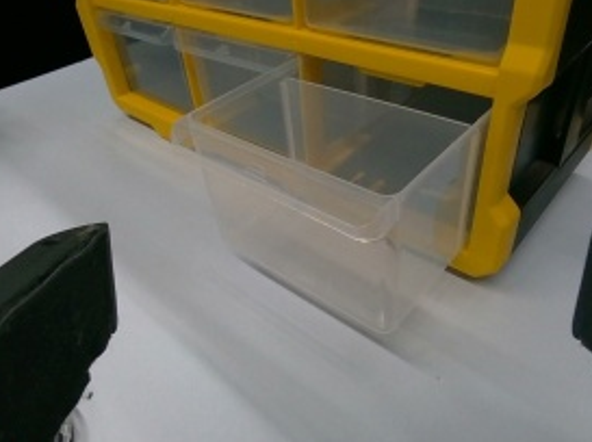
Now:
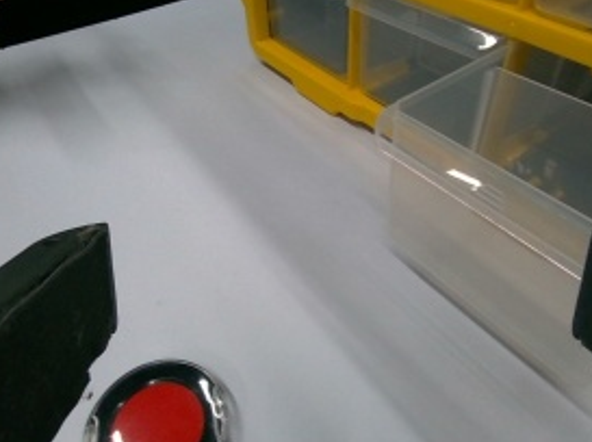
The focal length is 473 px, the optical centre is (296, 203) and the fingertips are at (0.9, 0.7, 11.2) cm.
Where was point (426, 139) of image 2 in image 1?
[223, 143]
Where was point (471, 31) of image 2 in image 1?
[271, 53]
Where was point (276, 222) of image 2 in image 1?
[133, 250]
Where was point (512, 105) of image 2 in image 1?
[323, 112]
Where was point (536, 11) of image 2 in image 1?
[309, 28]
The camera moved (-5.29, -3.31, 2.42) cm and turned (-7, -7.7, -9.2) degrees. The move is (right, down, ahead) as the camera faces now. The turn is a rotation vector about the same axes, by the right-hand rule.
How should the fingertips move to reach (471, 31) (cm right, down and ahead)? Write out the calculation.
Match in image 1: (271, 53)
Lens distortion: small
Corrected for the turn = (271, 53) rotated by (7, 7.7, 9.2) degrees = (365, -11)
Parallax in x = 365 - 471 = -106 px
Pixels from centre = 365 - 296 = 69 px
Depth = (focal length * move right - pixels from centre * move ahead) / parallax = (473 * (-5.29) - 69 * 2.42) / (-106) = (-2502.17 - 166.98) / (-106) = -2669.15 / (-106) = 25.2 cm
Right of the camera = (x - centre x) * depth / focal length = (471 - 296) * 25.2 / 473 = 9.3 cm
Down from the camera = (y - centre y) * depth / focal length = (31 - 203) * 25.2 / 473 = -9.2 cm
Offset = (right, down, depth) - fingertips = (9.3, -9.2, 25.2) - (0.9, 0.7, 11.2) = (8.4, -9.9, 14.0) cm
Between the fingers? no
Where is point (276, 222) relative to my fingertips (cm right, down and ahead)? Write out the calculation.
Match in image 1: (133, 250)
Lens distortion: small
Corrected for the turn = (133, 250) rotated by (7, 7.7, 9.2) degrees = (201, 171)
Parallax in x = 201 - 276 = -75 px
Pixels from centre = 201 - 296 = -95 px
Depth = (focal length * move right - pixels from centre * move ahead) / parallax = (473 * (-5.29) - (-95) * 2.42) / (-75) = (-2502.17 - (-229.9)) / (-75) = -2272.27 / (-75) = 30.3 cm
Right of the camera = (x - centre x) * depth / focal length = (276 - 296) * 30.3 / 473 = -1.3 cm
Down from the camera = (y - centre y) * depth / focal length = (222 - 203) * 30.3 / 473 = 1.2 cm
Offset = (right, down, depth) - fingertips = (-1.3, 1.2, 30.3) - (0.9, 0.7, 11.2) = (-2.2, 0.5, 19.1) cm
Between the fingers? no
